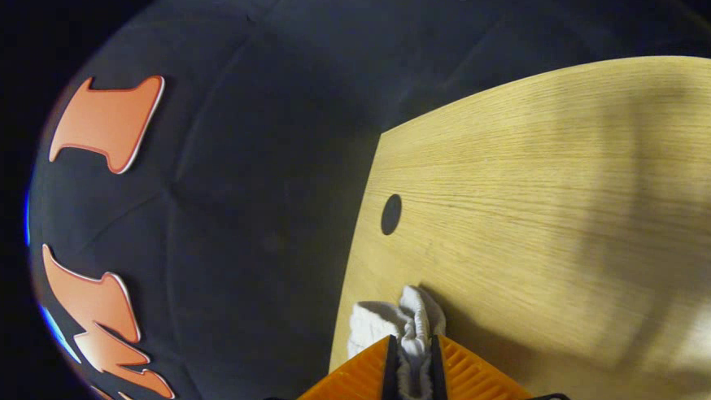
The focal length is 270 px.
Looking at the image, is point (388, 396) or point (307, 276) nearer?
point (388, 396)

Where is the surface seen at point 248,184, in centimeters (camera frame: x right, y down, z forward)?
(-15.8, -3.2, 37.6)

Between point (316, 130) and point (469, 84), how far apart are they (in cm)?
25.7

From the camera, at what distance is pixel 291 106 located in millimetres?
385

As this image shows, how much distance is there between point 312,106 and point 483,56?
0.275 m

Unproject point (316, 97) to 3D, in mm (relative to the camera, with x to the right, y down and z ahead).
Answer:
(-66, -186, 395)

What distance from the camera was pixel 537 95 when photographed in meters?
0.129

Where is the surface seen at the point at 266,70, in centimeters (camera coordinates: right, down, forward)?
(-14.4, -23.1, 35.3)

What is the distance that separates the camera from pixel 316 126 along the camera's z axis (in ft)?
1.336

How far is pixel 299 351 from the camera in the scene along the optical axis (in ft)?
1.377

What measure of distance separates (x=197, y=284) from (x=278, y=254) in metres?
0.150

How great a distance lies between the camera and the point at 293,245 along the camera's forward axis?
0.412 meters

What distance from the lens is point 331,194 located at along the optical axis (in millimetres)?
430

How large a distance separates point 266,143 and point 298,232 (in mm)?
163

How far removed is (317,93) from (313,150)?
0.343 ft

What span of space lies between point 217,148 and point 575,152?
1.319 ft

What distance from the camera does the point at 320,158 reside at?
41.6 centimetres

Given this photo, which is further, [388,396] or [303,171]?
[303,171]

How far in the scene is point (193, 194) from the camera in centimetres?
34.4

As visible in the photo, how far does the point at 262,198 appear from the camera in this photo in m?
0.387
